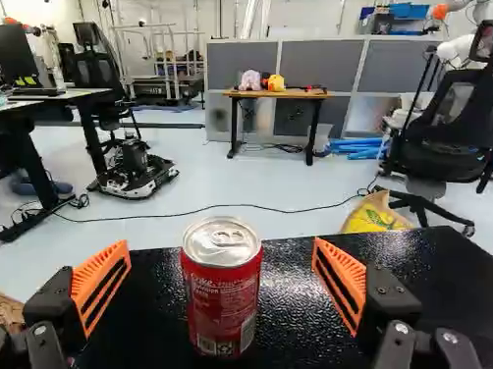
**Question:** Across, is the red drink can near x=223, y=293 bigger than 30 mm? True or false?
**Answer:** true

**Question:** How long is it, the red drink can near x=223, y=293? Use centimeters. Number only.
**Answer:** 11.1

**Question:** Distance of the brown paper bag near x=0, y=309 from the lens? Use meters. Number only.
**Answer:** 0.781

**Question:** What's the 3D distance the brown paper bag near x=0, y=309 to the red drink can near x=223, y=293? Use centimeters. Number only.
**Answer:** 103.2

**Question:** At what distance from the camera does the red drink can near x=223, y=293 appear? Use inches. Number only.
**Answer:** 6.0

